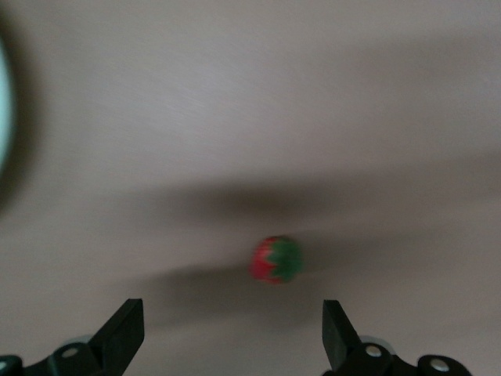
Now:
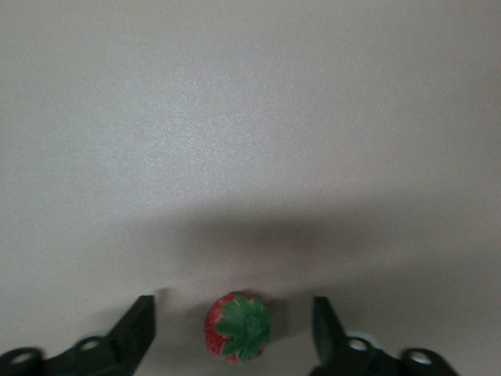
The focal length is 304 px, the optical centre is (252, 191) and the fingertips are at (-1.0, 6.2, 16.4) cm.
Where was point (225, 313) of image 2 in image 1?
[272, 249]
